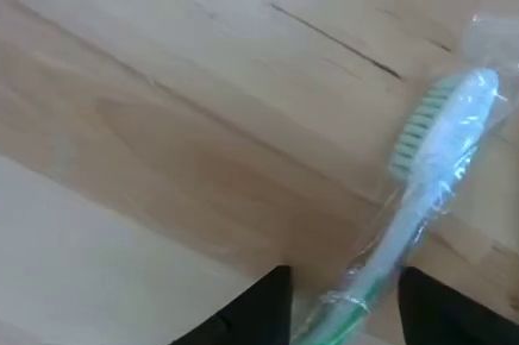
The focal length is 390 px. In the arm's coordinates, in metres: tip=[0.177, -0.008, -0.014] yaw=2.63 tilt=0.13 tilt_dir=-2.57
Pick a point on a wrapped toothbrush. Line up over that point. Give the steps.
Wrapped toothbrush: at (405, 226)
Where the gripper would land: (345, 280)
Error right in the image ≈ 0.016 m
Error up in the image ≈ 0.016 m
Image right, in the arm's axes = (cos(yaw), sin(yaw)) = (cos(2.63), sin(2.63)) = (-0.872, 0.490)
Image up, in the arm's axes = (-sin(yaw), cos(yaw)) = (-0.490, -0.872)
Move = error right * image right + error up * image up = 0.016 * (-0.872, 0.490) + 0.016 * (-0.490, -0.872) = (-0.022, -0.006) m
Goal = tip + move = (0.177, -0.008) + (-0.022, -0.006) = (0.155, -0.014) m
Distance to move = sqrt((-0.022)^2 + (-0.006)^2) = 0.023 m
Lined up already (within 0.02 m)? 0.023 >= 0.02, so no
